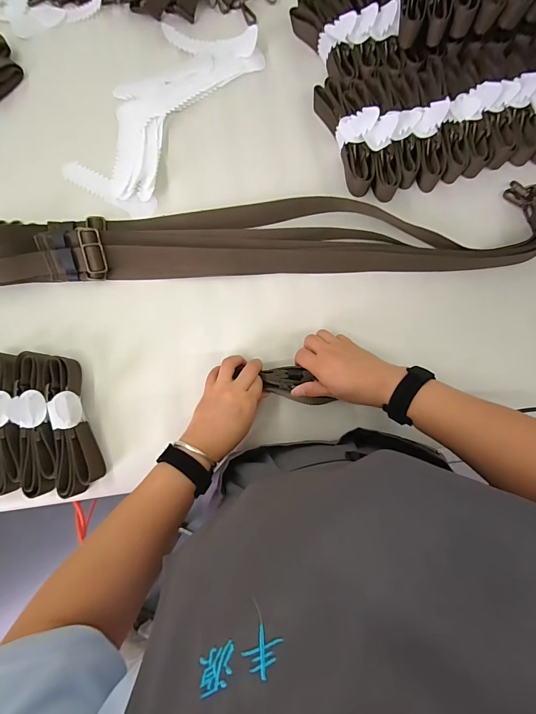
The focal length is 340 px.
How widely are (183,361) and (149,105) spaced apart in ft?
1.475

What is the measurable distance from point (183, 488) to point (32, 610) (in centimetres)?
15.2

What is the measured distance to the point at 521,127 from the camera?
0.508m

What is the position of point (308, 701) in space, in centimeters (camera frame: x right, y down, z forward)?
(1.6, 13.5, 13.2)

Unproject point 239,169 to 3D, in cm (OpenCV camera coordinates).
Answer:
(-4.7, -31.3, 56.3)

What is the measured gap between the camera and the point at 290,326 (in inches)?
20.10

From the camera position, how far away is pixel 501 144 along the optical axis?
0.507 meters

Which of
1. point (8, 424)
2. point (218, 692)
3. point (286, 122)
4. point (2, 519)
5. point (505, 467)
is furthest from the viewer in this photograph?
point (2, 519)

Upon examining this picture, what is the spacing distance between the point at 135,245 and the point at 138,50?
0.394 m

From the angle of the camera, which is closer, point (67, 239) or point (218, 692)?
point (218, 692)

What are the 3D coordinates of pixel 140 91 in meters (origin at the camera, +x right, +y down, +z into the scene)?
(-0.227, -0.473, 0.601)

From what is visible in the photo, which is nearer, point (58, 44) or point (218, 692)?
point (218, 692)

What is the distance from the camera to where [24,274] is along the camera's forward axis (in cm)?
52.2

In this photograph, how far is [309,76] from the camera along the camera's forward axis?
1.915 ft

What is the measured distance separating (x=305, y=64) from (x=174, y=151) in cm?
27.7

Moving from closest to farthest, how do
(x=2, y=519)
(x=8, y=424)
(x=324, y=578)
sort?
1. (x=324, y=578)
2. (x=8, y=424)
3. (x=2, y=519)

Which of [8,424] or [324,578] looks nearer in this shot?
[324,578]

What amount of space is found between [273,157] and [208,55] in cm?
23.4

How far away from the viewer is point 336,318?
0.513 meters

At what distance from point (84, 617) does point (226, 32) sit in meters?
0.884

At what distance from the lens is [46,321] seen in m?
0.530

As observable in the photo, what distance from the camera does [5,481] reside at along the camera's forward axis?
0.457 m

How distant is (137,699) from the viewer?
152 millimetres
